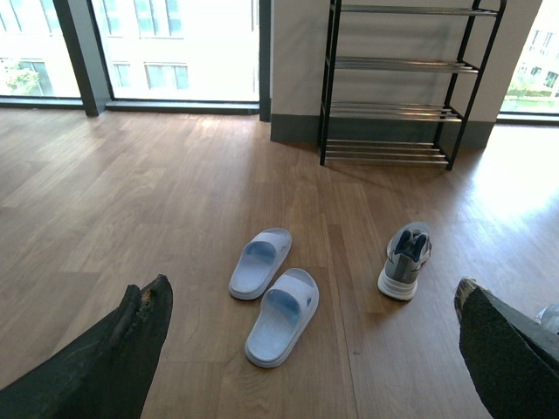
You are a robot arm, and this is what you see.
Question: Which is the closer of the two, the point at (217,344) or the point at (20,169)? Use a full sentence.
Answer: In this photo, of the point at (217,344) and the point at (20,169), the one closer to the camera is the point at (217,344).

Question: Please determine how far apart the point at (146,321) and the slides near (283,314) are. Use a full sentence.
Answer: The real-world distance between the point at (146,321) and the slides near (283,314) is approximately 61.5 cm.

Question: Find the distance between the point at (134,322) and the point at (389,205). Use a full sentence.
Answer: Going straight from the point at (134,322) to the point at (389,205) covers 105.5 cm.

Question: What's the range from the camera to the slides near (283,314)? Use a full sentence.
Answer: In this image, the depth of the slides near (283,314) is roughly 67.3 cm.

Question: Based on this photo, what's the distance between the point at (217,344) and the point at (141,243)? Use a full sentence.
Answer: The direct distance between the point at (217,344) and the point at (141,243) works out to 37.4 cm.

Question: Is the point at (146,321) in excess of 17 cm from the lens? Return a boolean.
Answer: False

